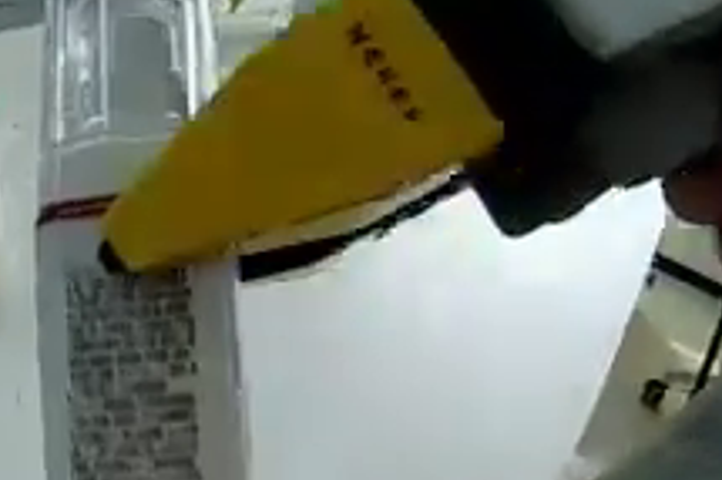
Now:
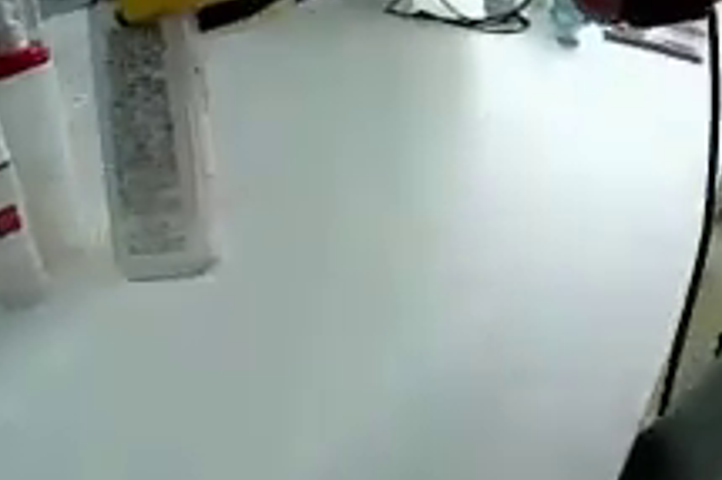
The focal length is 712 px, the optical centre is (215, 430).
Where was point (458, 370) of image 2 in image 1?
[362, 448]
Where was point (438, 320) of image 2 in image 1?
[347, 394]
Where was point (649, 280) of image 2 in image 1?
[567, 358]
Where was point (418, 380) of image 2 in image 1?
[321, 457]
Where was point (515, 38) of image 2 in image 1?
hidden
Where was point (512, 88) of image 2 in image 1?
hidden
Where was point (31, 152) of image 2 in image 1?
out of view
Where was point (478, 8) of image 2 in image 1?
hidden
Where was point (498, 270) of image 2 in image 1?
[414, 342]
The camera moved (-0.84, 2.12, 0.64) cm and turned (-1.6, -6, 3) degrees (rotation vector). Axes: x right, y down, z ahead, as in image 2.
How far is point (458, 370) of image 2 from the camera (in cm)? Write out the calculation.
Same point in image 1: (362, 448)
Lens distortion: too large to triangulate
Depth ~ 29.8 cm
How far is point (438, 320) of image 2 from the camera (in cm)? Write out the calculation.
Same point in image 1: (347, 394)
Lens distortion: too large to triangulate
Depth ~ 32.5 cm
